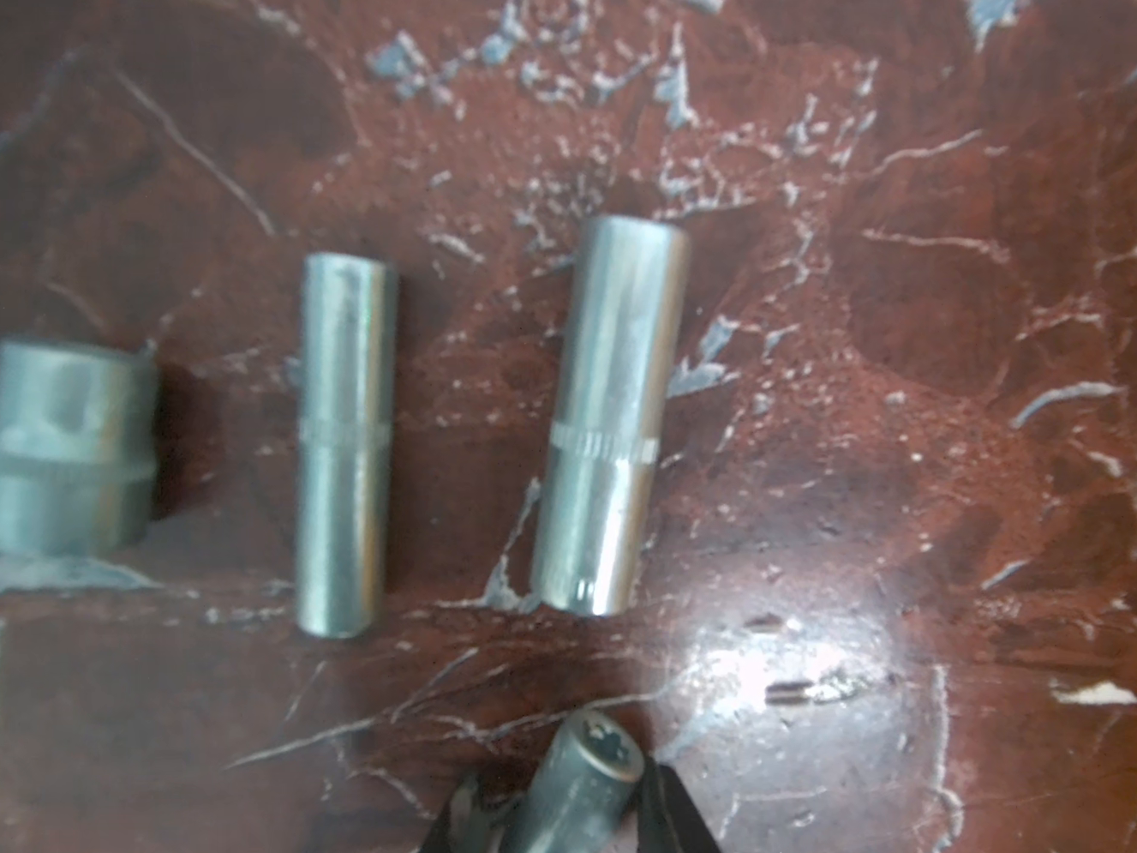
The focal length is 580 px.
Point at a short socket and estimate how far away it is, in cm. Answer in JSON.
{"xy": [573, 807], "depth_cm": 8.6}
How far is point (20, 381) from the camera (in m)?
0.066
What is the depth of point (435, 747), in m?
0.095
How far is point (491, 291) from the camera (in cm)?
8.2
